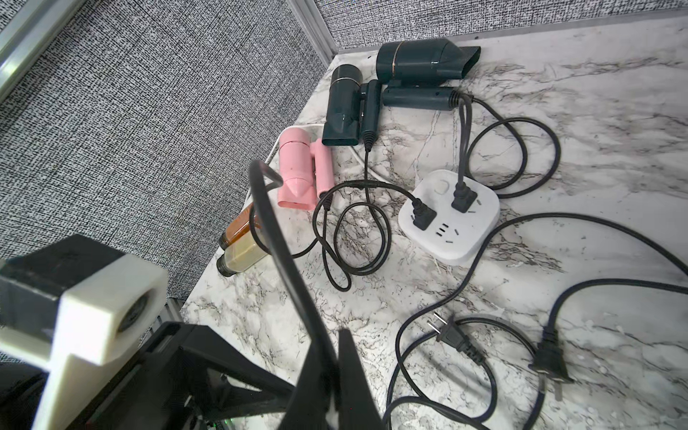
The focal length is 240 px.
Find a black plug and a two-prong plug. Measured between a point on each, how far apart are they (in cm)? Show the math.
Black plug: pixel (464, 194), depth ≈ 27.2 cm
Two-prong plug: pixel (548, 364), depth ≈ 21.2 cm
Difference across the image ≈ 15.0 cm
Depth difference = 27.2 - 21.2 = 6.0 cm
Distance = √(difference across the image² + depth difference²) = √(15.0² + 6.0²) = 16.2 cm
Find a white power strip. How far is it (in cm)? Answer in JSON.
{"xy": [452, 238], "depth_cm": 28.7}
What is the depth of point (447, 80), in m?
0.42
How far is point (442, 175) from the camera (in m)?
0.33
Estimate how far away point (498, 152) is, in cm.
33.1
